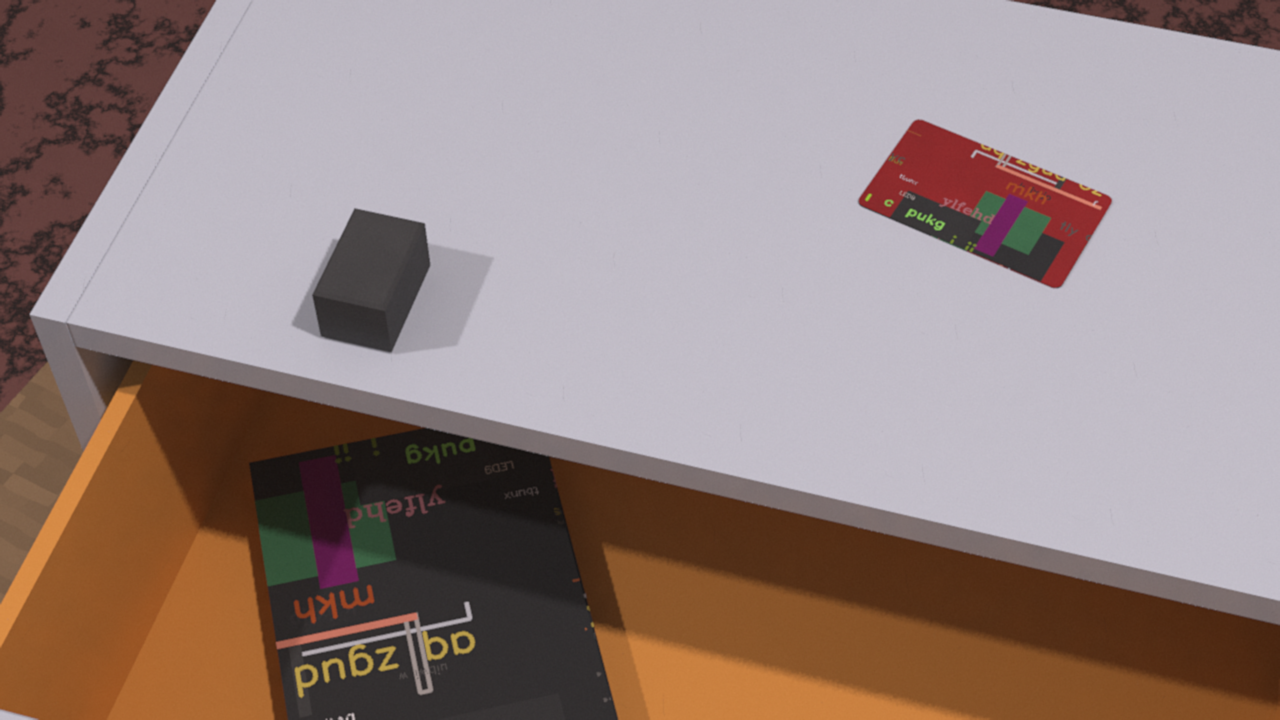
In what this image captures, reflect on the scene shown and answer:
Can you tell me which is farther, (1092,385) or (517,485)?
(517,485)

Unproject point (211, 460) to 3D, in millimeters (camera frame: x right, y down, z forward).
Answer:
(-187, 44, 869)

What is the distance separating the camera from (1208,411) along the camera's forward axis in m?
0.716

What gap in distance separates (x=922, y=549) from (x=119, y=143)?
179.0 centimetres

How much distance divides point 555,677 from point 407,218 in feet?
0.642

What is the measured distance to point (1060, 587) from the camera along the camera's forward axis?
2.805ft

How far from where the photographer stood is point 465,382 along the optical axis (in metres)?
0.725

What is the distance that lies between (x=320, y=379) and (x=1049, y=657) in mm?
330

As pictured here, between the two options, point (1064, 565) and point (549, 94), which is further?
point (549, 94)

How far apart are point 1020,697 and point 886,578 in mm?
77

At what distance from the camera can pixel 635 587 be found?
2.806ft

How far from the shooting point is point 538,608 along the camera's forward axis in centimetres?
82.9

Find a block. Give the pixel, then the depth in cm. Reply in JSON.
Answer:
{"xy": [372, 280], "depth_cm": 71.9}

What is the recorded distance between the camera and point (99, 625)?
78.9cm

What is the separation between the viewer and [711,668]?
2.728ft

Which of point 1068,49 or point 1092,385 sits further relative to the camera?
point 1068,49

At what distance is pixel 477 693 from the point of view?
805mm

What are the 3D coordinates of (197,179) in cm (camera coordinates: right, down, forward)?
(-17.5, -7.1, 78.5)
